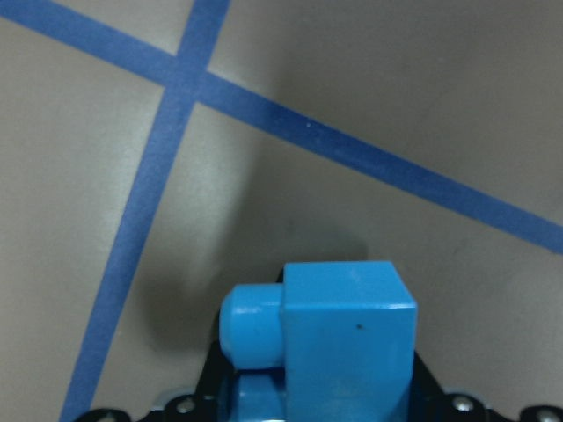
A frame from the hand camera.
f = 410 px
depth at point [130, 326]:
0.15 meters
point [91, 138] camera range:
0.13 meters
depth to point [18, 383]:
0.15 meters
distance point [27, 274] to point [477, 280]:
0.16 meters
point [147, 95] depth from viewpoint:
0.13 meters
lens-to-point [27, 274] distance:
0.14 meters
